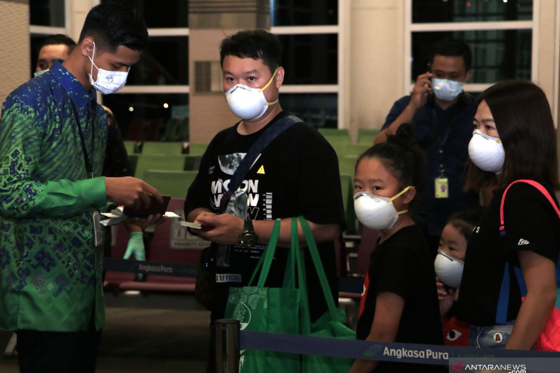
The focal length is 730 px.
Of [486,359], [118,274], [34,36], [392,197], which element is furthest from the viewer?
[34,36]

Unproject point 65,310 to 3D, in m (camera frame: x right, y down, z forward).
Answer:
(-0.65, 0.38, 2.22)

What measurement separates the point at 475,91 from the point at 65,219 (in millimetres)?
12954

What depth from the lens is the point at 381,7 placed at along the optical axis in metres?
14.3

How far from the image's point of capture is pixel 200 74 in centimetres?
1052

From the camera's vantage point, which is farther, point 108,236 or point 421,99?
point 421,99

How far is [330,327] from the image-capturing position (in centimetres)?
251

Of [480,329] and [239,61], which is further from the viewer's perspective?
[239,61]

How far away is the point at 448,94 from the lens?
4.27m

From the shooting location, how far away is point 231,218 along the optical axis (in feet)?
7.89

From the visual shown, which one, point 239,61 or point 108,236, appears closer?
point 239,61

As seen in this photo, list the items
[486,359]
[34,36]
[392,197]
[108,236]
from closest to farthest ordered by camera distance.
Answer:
[486,359]
[392,197]
[108,236]
[34,36]

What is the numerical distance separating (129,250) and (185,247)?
3.80 ft

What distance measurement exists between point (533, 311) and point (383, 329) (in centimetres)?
52

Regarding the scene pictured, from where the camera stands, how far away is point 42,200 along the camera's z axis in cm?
207

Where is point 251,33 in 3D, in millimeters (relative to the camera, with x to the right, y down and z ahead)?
(-100, -533, 2554)

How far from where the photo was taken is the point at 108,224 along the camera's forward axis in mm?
2342

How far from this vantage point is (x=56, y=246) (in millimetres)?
2218

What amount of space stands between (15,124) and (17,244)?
0.37 m

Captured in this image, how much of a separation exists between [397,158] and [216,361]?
939mm

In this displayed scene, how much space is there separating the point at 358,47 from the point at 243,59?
12.3 meters

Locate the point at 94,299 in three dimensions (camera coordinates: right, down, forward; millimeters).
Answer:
(-595, 361, 2344)

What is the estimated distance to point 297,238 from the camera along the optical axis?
2.41m
